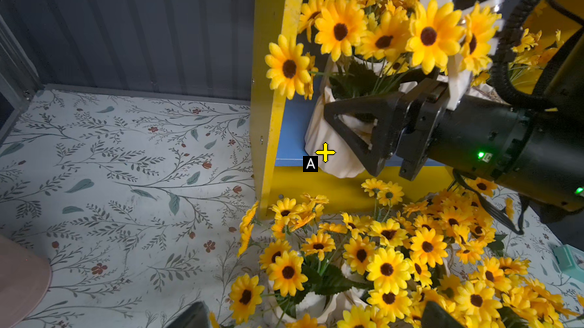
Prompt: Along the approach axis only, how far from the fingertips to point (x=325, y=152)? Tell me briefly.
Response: Roughly 18.7 cm ahead of the tips.

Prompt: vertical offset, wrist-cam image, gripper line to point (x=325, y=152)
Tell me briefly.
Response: About 0.6 cm up.

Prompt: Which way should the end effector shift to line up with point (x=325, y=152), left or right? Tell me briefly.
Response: Going by the photo, right.

